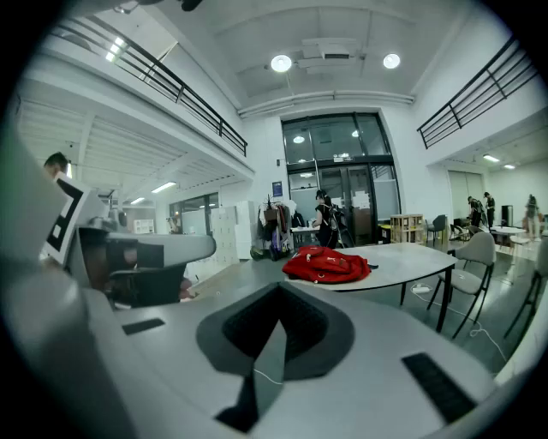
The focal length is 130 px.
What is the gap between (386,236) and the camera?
9.970 ft

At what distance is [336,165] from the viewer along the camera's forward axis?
3.61 meters

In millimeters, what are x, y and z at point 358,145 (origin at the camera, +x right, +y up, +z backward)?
(2591, 2390, -3473)

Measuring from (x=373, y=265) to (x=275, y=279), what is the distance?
185.4 cm

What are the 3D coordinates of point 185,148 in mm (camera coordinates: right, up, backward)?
(-1563, 1181, -1741)

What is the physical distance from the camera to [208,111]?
2307 mm

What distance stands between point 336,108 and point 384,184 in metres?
2.89

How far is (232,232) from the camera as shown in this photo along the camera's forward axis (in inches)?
145.90

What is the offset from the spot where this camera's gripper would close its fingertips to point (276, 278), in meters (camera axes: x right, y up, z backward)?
(-0.019, -1.050, -2.178)

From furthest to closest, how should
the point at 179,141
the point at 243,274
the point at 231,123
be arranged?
1. the point at 231,123
2. the point at 243,274
3. the point at 179,141

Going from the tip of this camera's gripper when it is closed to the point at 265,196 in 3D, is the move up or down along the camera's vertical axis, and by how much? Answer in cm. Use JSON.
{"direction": "up", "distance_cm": 71.9}

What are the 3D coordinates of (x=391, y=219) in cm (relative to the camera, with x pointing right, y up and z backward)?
(264.4, -2.1, -245.3)

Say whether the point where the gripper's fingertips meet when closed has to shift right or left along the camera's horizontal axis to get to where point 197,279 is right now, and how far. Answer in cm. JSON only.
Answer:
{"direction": "left", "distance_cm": 188.9}

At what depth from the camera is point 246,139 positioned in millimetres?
3964

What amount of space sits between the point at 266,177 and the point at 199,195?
2.92 metres

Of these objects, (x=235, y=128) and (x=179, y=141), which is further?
(x=235, y=128)

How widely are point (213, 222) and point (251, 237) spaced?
1.43 meters

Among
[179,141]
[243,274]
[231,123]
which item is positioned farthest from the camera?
[231,123]

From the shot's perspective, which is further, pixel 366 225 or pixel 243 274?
pixel 366 225

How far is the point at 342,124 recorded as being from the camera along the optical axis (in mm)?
3560

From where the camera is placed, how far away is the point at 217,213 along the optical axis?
3.83 m

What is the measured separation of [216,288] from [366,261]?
2.42 meters

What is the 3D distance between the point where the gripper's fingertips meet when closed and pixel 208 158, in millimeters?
2822

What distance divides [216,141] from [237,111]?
2.55 m

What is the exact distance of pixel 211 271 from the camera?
3.12 m

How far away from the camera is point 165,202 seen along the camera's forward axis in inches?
205.57
